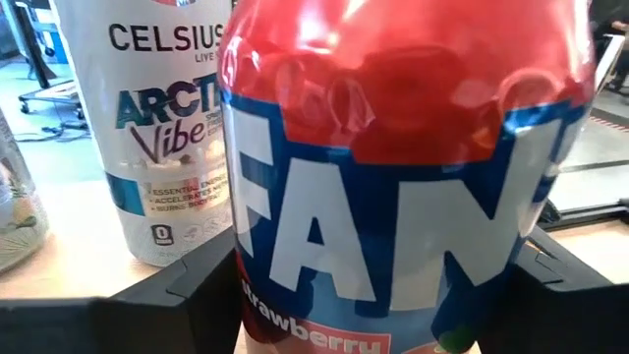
The offset in depth of pixel x=25, y=104 relative to pixel x=246, y=198 is 290.2 centimetres.
The offset in depth of pixel x=579, y=226 relative to pixel x=226, y=258 is 36.7 centimetres.
The offset in depth of pixel x=48, y=209 relative to pixel x=408, y=229 is 12.6 centimetres.
From the lens, pixel x=60, y=224 is about 16.8 centimetres away.
Taking depth into account, pixel x=408, y=229 and pixel x=246, y=198 are 3.1 centimetres apart.
